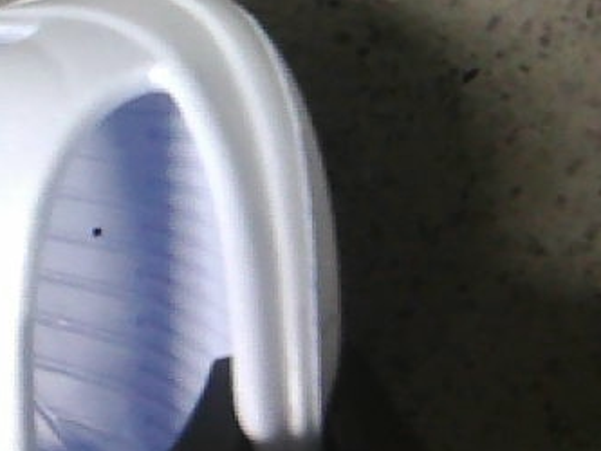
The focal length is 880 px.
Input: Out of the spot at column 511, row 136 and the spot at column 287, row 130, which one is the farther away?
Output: That's the spot at column 511, row 136.
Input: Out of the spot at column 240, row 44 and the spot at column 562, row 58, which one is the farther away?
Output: That's the spot at column 562, row 58.
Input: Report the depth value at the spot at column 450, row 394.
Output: Roughly 5.9 in from the viewpoint.
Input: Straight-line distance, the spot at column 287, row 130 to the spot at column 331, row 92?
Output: Best guess: 2.5 in.
